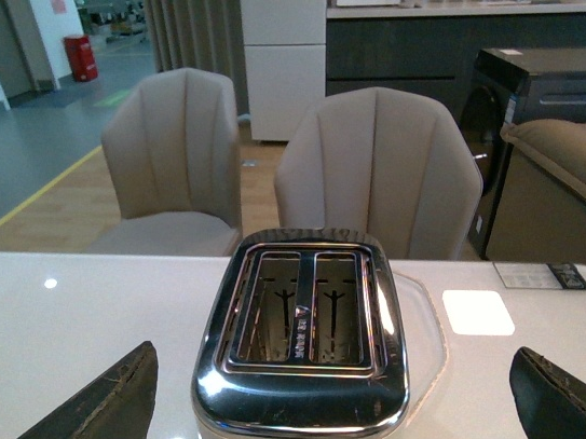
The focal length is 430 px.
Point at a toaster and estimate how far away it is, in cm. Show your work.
Pixel: (301, 396)
Edge pixels: (193, 373), (407, 373)
Span in pixels = 407 - 193 = 214 px
Actual span ≈ 15.1 cm
Depth = focal length · actual span / span in pixels = 430 · 15.1 / 214 = 30.3 cm
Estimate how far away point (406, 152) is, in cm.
108.5
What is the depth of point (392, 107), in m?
1.07
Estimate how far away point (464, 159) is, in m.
1.02
